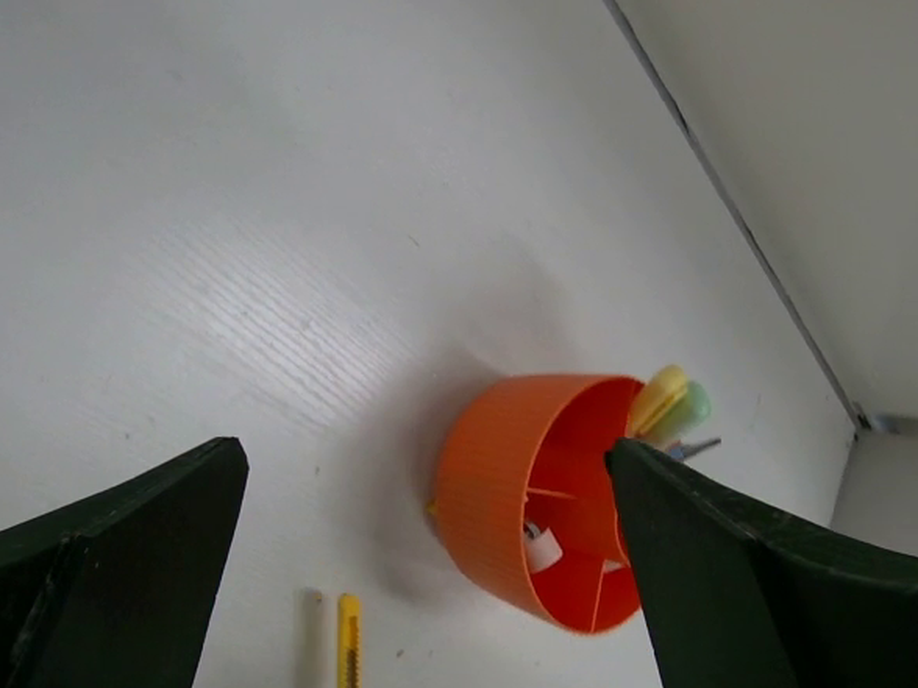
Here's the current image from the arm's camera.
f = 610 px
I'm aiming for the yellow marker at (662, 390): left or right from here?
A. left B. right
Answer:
B
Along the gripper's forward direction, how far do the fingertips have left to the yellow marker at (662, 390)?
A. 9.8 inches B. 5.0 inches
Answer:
B
